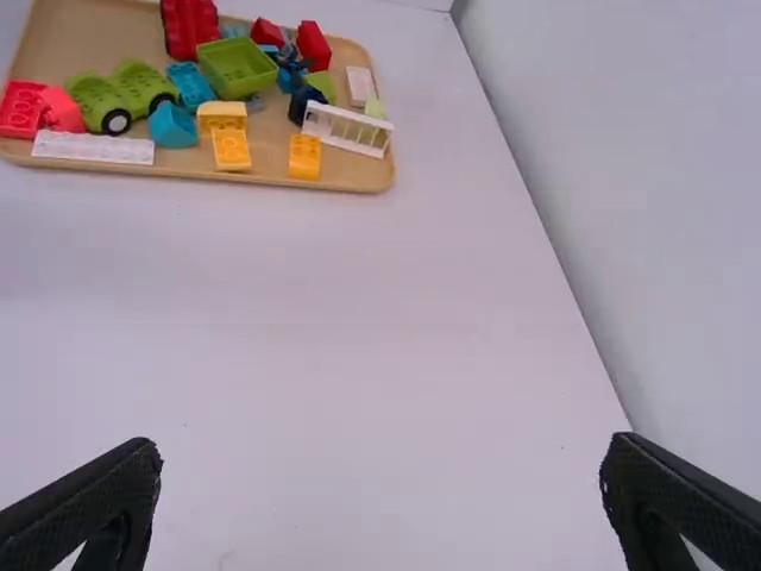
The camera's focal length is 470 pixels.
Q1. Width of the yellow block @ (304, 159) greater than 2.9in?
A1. no

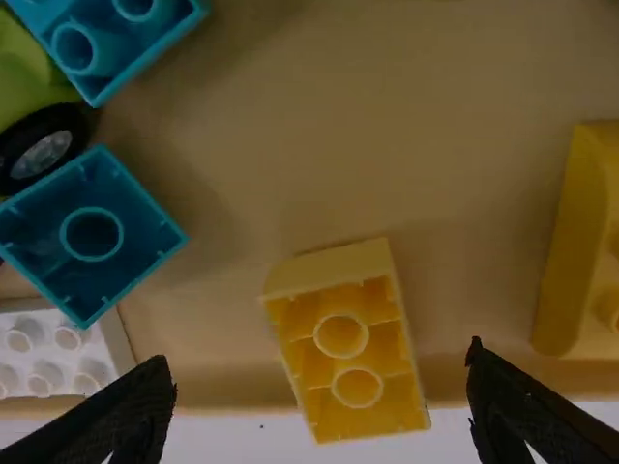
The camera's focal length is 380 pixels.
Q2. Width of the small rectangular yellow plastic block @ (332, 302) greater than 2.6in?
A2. no

